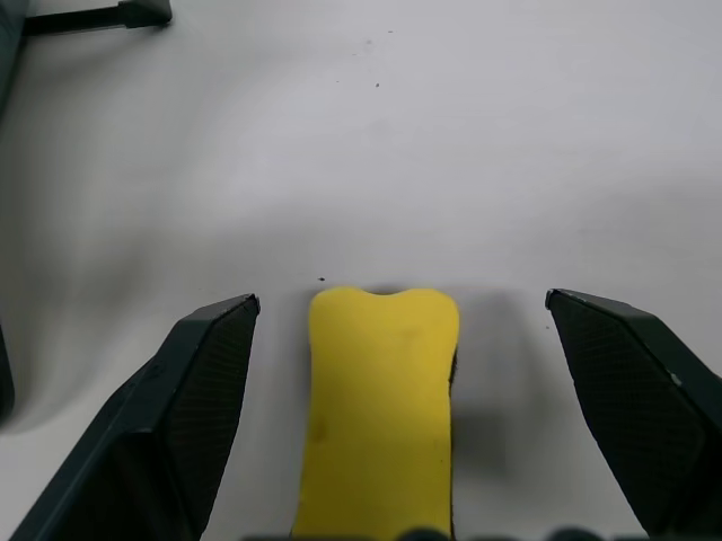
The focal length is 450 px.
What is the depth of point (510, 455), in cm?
9.7
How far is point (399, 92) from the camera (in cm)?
14.7
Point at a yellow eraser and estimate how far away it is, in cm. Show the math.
Position in the image: (378, 407)
Edges: (309, 413), (450, 417)
Size in the image = √((450 - 309)² + (417 - 413)²) = 141 px
Physical size ≈ 2.8 cm
Distance from the camera = focal length × physical size / size in the image = 450 × 2.8 / 141 = 8.9 cm
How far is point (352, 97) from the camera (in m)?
0.147
